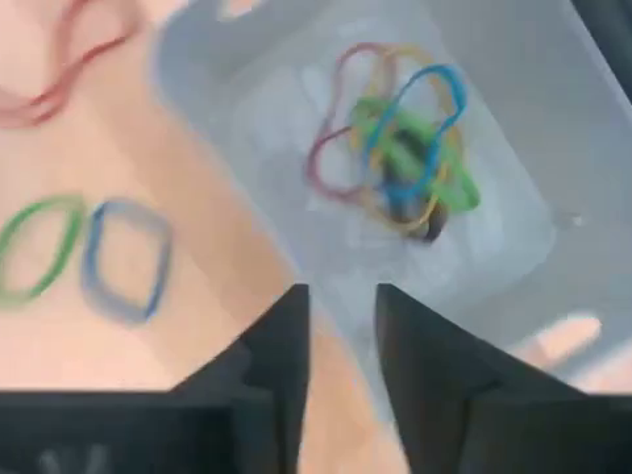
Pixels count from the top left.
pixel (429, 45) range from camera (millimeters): 224
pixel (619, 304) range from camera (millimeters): 181
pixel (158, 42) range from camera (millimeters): 148
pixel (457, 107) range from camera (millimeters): 227
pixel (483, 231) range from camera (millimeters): 238
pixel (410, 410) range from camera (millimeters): 79
